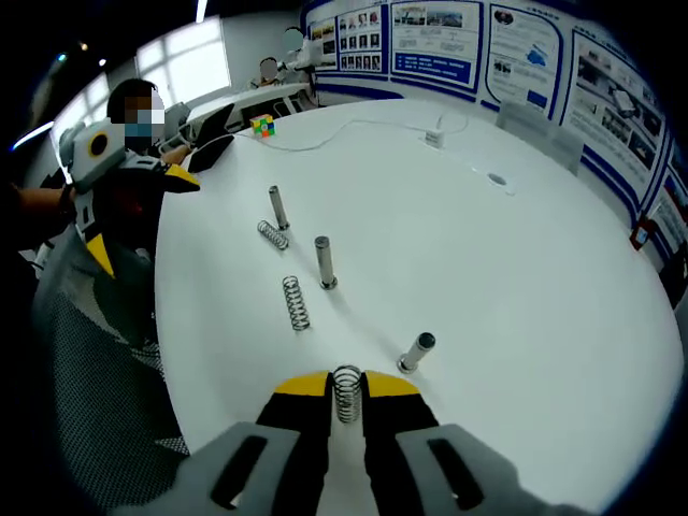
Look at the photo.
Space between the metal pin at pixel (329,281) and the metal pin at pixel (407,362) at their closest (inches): 3 in
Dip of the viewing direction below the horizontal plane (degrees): 50°
